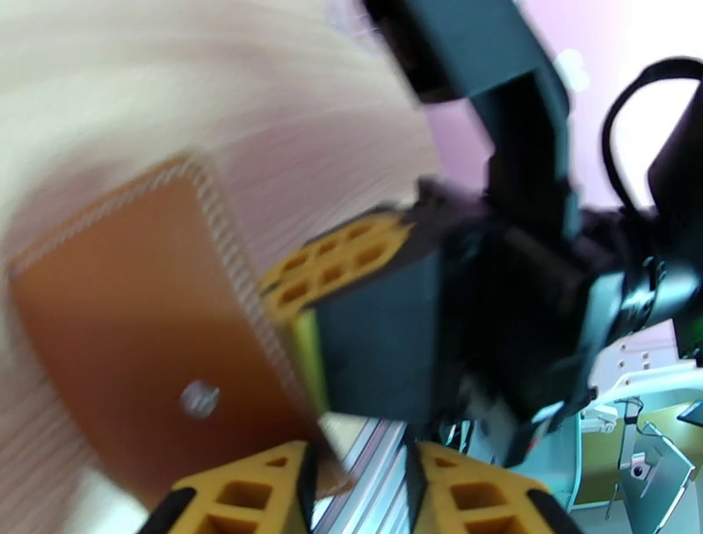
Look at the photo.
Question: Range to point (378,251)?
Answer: 0.102 m

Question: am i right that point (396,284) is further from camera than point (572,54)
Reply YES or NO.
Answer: NO

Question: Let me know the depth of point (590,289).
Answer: 0.069 m

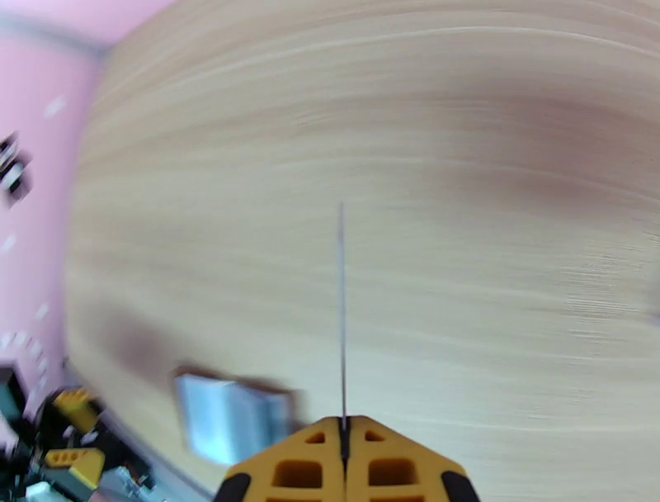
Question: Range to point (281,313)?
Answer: 0.286 m

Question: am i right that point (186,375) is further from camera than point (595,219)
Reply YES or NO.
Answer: YES

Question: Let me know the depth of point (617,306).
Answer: 0.176 m

